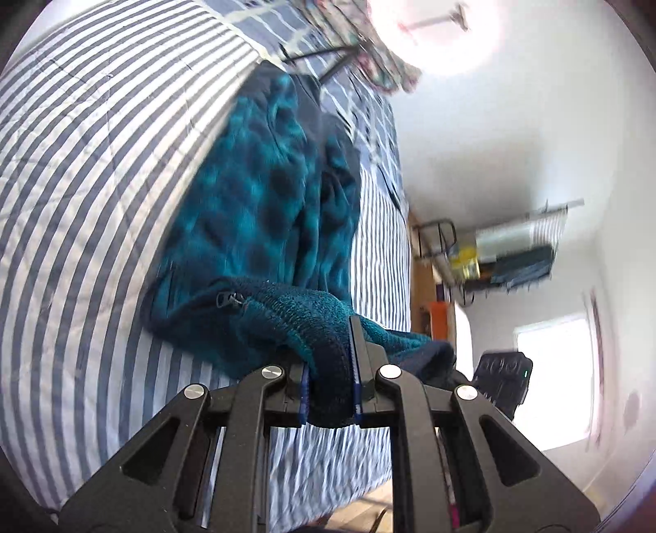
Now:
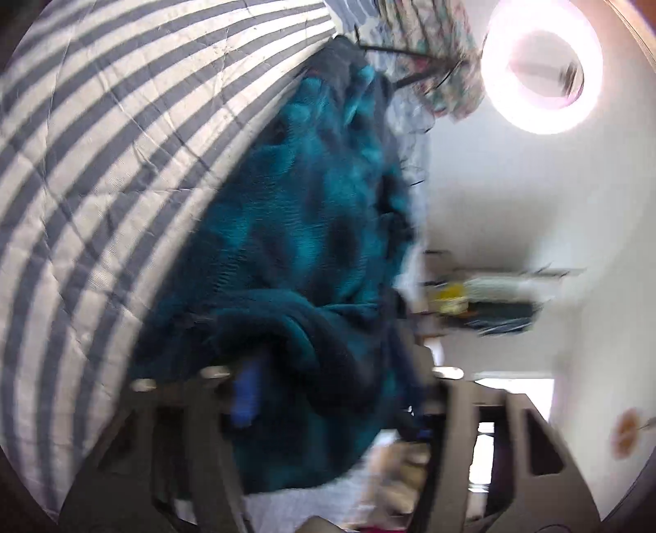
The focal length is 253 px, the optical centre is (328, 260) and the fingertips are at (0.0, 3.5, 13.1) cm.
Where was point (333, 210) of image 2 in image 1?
[268, 166]
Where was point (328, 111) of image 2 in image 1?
[255, 114]
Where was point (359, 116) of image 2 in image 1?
[282, 109]
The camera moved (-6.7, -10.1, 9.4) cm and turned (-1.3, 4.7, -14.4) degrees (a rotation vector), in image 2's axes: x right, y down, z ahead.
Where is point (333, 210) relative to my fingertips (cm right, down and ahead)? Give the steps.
In image 1: (268, 166)
Lens distortion: too large to triangulate
Estimated depth ≈ 18.6 cm
Right of the camera = (x - centre x) × depth / focal length = (333 - 328) × 18.6 / 253 = 0.4 cm
Down from the camera = (y - centre y) × depth / focal length = (210 - 260) × 18.6 / 253 = -3.7 cm
Offset = (right, down, depth) - fingertips = (0.4, -3.7, 18.6) - (0.0, 3.5, 13.1) = (0.4, -7.2, 5.5) cm
Between the fingers? no
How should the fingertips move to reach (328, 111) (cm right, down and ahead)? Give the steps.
In image 1: (255, 114)
Lens distortion: too large to triangulate
Estimated depth ≈ 17.8 cm
Right of the camera ≈ 0.0 cm
Down from the camera ≈ -12.0 cm
Offset = (right, down, depth) - fingertips = (0.0, -12.0, 17.8) - (0.0, 3.5, 13.1) = (0.0, -15.5, 4.7) cm
Between the fingers? no
